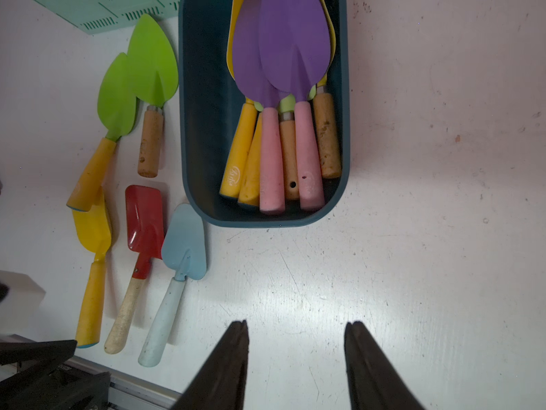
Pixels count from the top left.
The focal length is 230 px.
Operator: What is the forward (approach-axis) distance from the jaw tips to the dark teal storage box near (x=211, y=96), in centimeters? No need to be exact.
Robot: 22 cm
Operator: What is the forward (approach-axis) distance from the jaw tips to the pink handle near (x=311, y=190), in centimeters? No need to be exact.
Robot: 14 cm
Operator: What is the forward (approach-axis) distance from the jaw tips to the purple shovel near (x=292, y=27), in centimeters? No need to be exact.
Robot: 21 cm
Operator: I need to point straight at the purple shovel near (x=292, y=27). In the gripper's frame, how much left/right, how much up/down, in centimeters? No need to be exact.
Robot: left by 1 cm; up by 13 cm
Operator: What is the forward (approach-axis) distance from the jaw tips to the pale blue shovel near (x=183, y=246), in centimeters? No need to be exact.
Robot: 18 cm
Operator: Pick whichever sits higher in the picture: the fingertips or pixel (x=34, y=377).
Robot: the fingertips
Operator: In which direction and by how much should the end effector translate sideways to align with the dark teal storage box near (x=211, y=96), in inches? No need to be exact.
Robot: left by 4 in
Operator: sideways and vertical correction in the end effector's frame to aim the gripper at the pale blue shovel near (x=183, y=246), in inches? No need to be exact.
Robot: left by 6 in; down by 4 in
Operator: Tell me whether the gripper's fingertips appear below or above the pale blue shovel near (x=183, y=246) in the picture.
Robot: below
